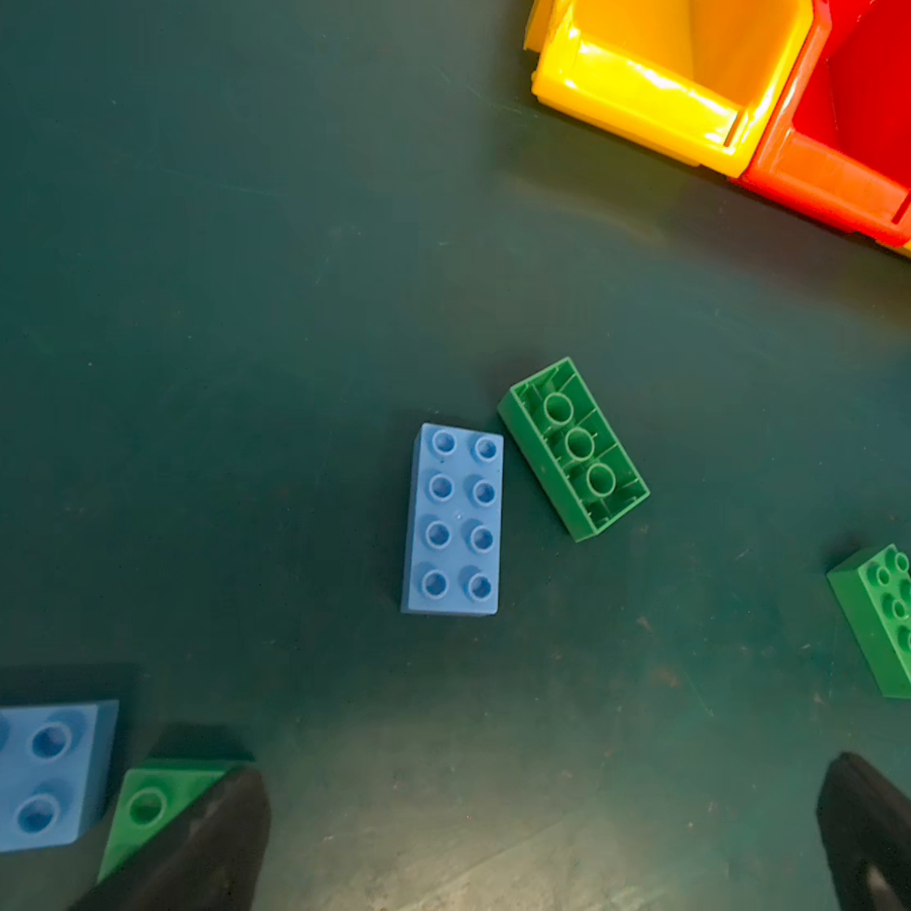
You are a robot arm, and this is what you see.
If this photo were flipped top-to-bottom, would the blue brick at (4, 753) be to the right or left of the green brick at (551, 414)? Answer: left
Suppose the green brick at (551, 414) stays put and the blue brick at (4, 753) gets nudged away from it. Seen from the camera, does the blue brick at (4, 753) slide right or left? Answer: left
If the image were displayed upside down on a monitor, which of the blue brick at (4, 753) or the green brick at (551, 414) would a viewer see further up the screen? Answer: the blue brick
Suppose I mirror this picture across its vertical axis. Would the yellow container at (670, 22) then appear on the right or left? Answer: left
